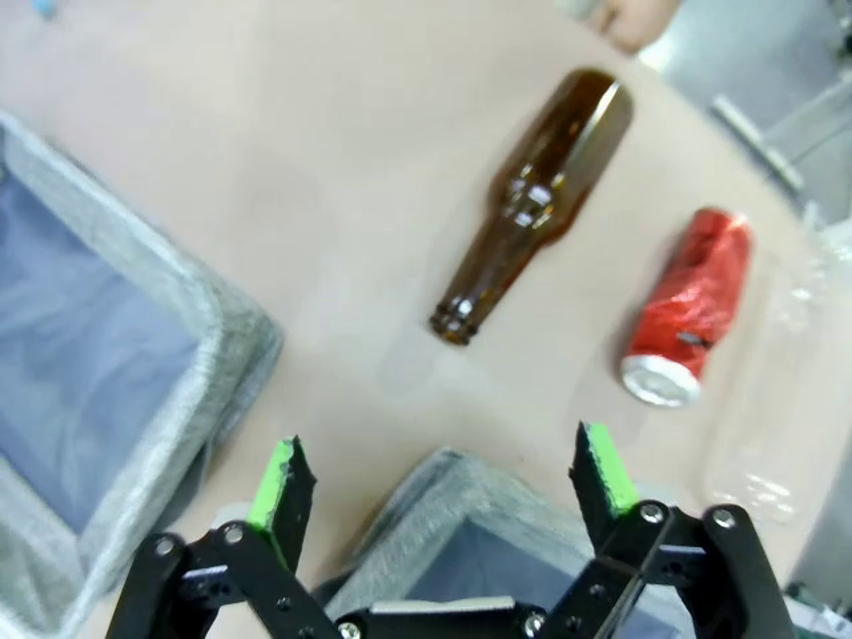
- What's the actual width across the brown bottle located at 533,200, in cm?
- 4.5 cm
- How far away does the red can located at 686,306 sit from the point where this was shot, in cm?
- 25.9 cm
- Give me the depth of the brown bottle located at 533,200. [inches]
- 9.9 in
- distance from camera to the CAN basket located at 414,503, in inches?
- 9.7 in
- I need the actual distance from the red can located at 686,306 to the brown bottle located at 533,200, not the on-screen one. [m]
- 0.111 m
